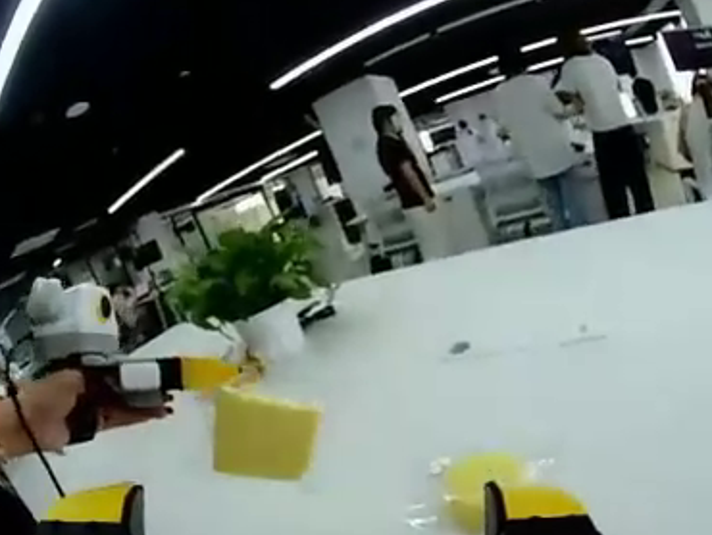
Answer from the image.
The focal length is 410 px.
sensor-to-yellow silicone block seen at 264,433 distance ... 31.5 cm
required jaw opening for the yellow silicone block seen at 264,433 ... 8.1 cm
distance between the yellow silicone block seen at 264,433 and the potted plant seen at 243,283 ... 53.7 cm
